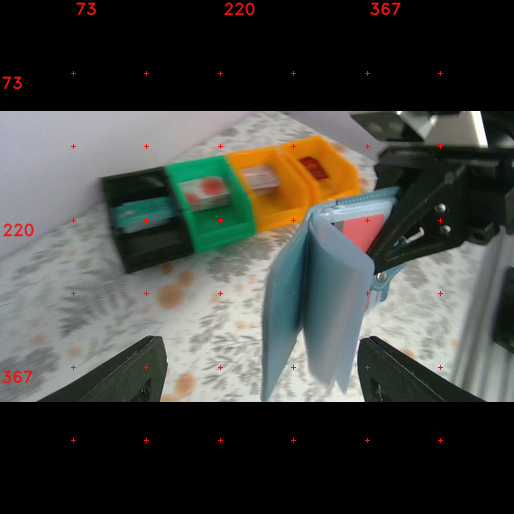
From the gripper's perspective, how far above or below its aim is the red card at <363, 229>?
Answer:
Up: 0.010 m.
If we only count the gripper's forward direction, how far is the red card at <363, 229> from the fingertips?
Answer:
0.104 m.
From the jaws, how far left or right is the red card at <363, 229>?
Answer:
Right: 0.071 m.
